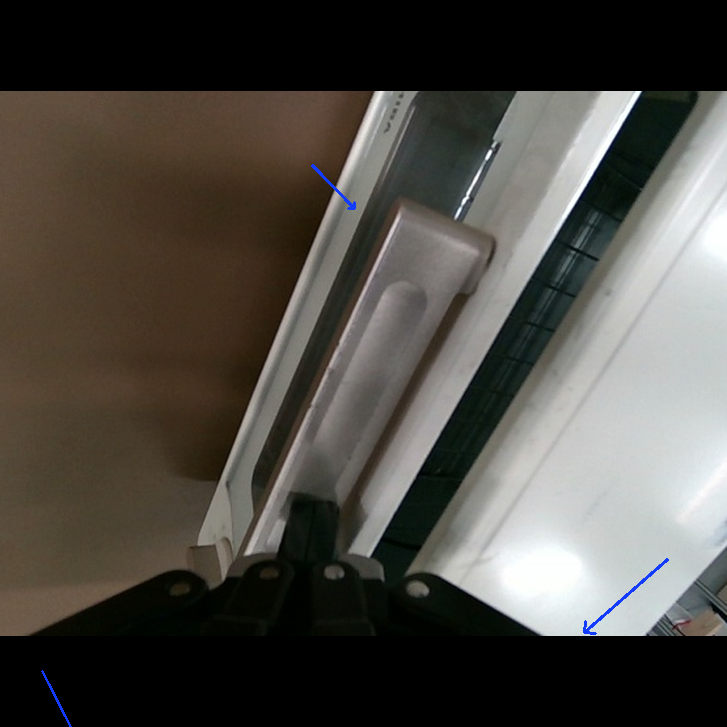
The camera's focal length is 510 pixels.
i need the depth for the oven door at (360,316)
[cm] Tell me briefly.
Estimated at 12.7 cm.

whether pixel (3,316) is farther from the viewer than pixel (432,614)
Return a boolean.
true

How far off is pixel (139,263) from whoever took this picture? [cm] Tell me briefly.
I'd say 26.7 cm.

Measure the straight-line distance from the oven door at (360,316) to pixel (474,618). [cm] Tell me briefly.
The distance is about 7.1 cm.

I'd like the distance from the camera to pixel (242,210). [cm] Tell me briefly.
Looks like 27.6 cm.

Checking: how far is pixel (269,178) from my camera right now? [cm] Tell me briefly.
The depth is 27.2 cm.

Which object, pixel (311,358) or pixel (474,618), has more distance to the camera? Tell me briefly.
I'd go with pixel (311,358).

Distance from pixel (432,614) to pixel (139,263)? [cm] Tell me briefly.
That's roughly 24.0 cm.

